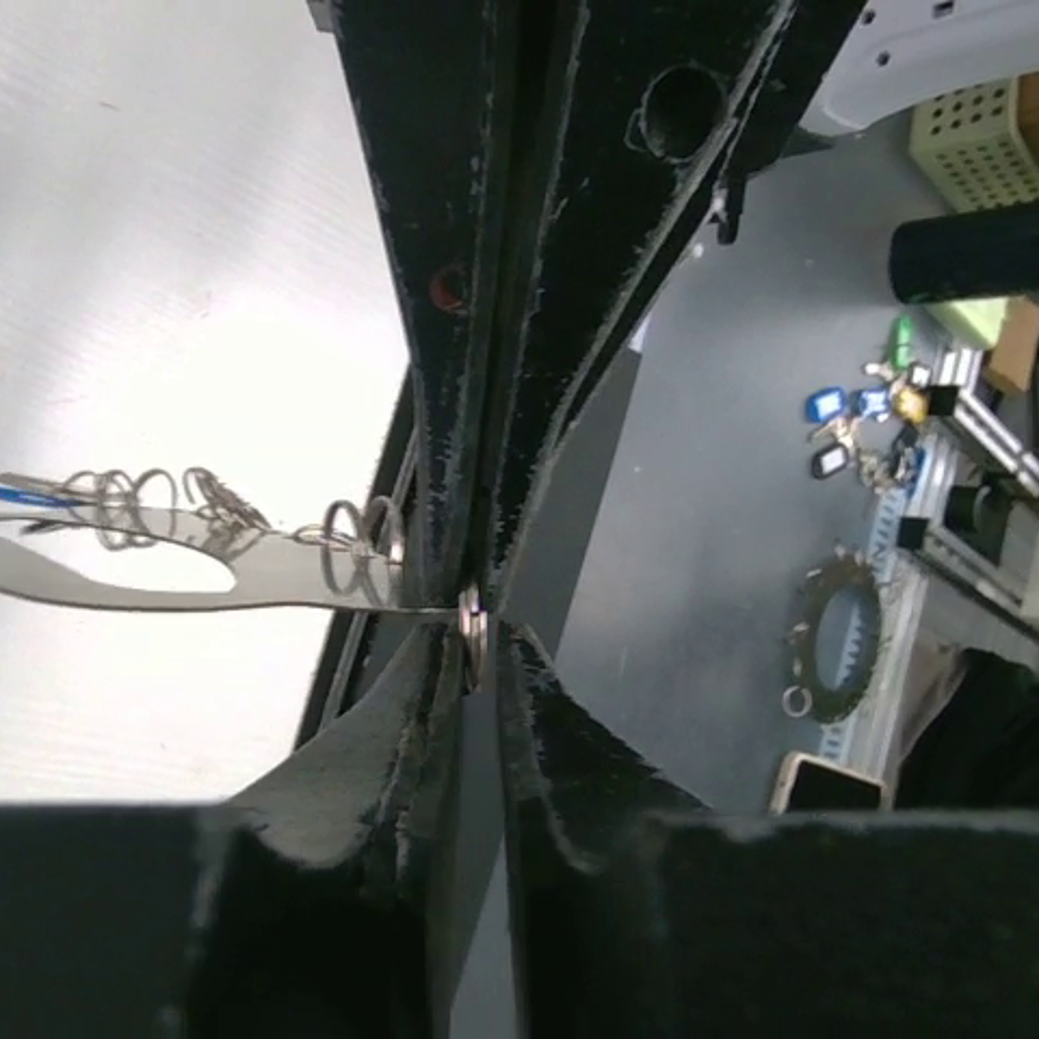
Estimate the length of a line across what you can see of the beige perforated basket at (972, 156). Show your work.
True size ≈ 7.8 cm
Edge pixels: (922, 170), (1020, 138)
Size in the image = √((1020 − 922)² + (170 − 138)²) = 103 px
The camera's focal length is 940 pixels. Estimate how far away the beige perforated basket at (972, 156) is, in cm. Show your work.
Depth = focal length × true size / size in the image = 940 × 7.8 / 103 = 71.2 cm
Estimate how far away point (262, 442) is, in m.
0.42
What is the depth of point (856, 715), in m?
0.80
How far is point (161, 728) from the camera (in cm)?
40.3
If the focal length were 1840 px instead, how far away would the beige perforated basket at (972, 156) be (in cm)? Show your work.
Depth = focal length × true size / size in the image = 1840 × 7.8 / 103 = 139.3 cm
